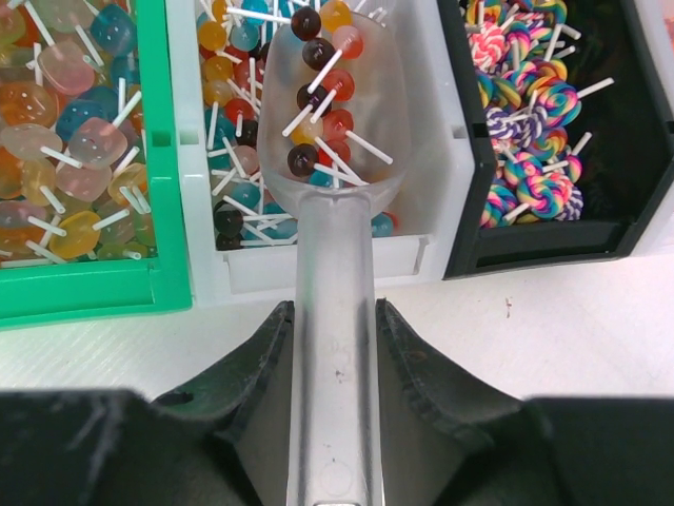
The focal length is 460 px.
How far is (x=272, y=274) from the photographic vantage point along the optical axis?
0.658 feet

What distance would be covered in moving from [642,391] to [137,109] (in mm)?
324

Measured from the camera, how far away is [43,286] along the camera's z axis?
6.99 inches

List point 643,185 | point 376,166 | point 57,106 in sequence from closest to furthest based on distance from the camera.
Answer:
point 376,166, point 57,106, point 643,185

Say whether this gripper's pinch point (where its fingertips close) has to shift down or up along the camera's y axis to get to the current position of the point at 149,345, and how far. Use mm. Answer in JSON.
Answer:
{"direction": "down", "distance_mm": 25}

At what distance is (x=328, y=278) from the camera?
0.138m

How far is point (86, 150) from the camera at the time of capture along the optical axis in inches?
7.76

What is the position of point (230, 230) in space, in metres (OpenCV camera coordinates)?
(-0.050, -0.011, 0.214)

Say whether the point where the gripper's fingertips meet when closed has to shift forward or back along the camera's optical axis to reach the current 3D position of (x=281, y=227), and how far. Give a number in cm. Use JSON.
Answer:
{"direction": "forward", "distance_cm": 7.1}

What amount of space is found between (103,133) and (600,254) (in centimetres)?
26.1

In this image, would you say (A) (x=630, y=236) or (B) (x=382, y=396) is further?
(A) (x=630, y=236)

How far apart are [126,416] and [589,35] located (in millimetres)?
315

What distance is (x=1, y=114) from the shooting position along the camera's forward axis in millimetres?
202

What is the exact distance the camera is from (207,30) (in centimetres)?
23.1

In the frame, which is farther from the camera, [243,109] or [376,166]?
[243,109]

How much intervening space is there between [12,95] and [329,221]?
6.45 inches

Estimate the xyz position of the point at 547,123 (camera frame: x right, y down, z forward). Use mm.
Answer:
(121, -74, 260)

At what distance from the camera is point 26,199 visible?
19.9cm

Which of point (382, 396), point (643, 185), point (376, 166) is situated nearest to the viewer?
point (382, 396)

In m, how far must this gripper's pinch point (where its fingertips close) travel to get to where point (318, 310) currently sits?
0.016

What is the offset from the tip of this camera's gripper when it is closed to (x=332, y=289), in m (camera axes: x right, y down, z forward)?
(-0.001, -0.008, -0.012)

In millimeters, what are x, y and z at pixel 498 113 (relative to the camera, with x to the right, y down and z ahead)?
(95, -82, 265)

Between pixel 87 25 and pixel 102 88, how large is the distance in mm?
31

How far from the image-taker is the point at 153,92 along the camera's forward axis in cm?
16.8

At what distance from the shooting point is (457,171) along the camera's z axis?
0.193 meters

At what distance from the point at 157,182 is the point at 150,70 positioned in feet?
0.146
